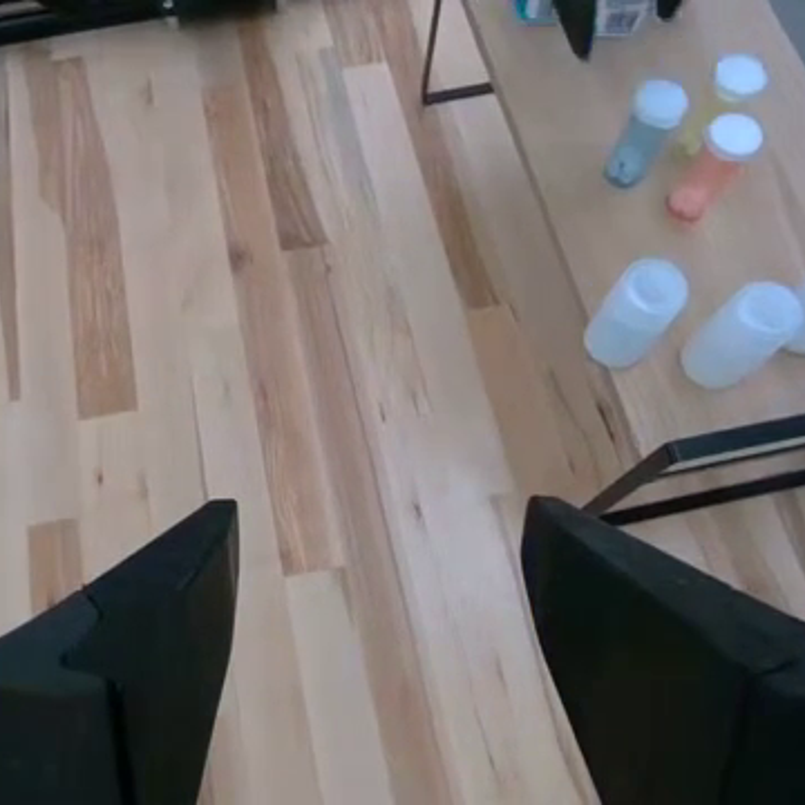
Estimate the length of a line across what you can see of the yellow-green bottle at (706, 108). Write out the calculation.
Real size ≈ 6.6 cm
Opposite edges: (677, 138), (756, 59)
Apparent size = √((756 - 677)² + (138 - 59)²) = 112 px
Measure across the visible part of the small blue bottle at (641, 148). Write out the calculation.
Real size ≈ 6.4 cm
Opposite edges: (625, 187), (669, 82)
Apparent size = √((669 - 625)² + (187 - 82)²) = 114 px
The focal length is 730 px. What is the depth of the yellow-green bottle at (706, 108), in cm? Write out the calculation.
Distance from the camera = focal length × real size / apparent size = 730 × 6.6 / 112 = 43.0 cm
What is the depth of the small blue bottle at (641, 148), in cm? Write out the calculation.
Distance from the camera = focal length × real size / apparent size = 730 × 6.4 / 114 = 41.0 cm
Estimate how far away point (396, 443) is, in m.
0.544
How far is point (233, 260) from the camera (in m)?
0.608
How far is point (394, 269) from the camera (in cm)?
59.9
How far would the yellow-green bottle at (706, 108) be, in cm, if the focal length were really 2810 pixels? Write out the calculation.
Distance from the camera = focal length × real size / apparent size = 2810 × 6.6 / 112 = 165.6 cm
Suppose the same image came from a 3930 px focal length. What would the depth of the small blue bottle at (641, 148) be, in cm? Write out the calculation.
Distance from the camera = focal length × real size / apparent size = 3930 × 6.4 / 114 = 220.6 cm
